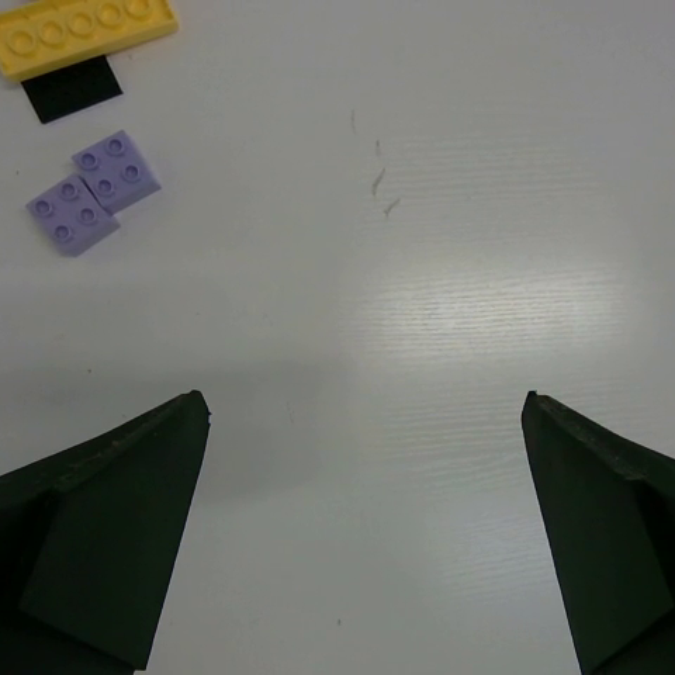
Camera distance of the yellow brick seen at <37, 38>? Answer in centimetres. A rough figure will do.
Approximately 29 cm.
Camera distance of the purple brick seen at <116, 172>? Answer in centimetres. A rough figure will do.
Approximately 30 cm.
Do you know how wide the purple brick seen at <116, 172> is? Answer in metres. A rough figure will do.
Around 0.03 m across.
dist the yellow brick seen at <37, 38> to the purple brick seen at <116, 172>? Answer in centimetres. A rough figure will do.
About 8 cm, straight-line.
